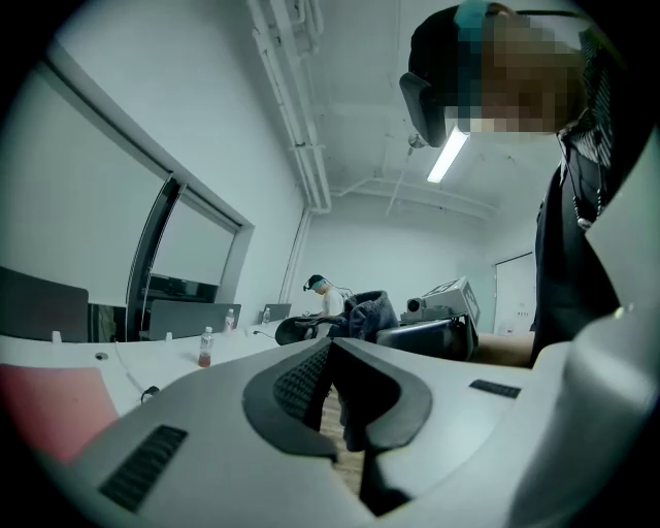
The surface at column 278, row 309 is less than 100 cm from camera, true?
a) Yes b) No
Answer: b
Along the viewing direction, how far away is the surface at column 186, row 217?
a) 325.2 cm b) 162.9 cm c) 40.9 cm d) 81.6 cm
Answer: d
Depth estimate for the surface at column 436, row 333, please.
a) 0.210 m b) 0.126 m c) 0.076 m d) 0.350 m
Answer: b
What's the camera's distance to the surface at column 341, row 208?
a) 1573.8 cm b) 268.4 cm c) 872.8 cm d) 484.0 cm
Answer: b
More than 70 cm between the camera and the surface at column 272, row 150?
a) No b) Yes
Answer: b
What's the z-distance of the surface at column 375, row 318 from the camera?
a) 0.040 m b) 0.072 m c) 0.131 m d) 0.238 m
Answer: c
